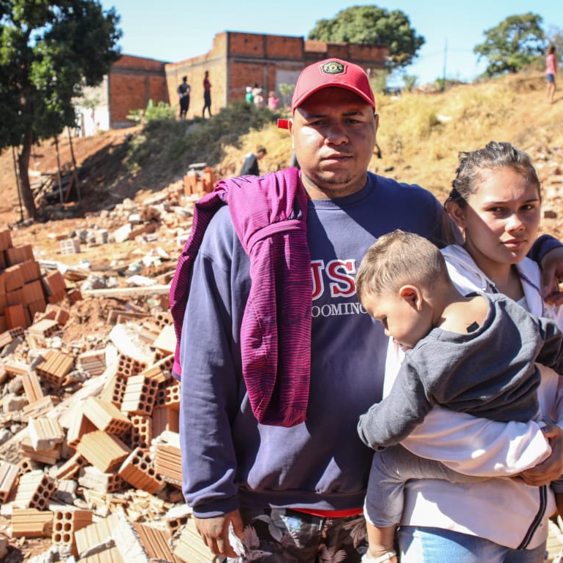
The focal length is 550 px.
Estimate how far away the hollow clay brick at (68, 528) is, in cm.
347.5
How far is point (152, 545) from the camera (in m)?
2.875
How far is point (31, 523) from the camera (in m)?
3.623
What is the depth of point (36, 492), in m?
3.883
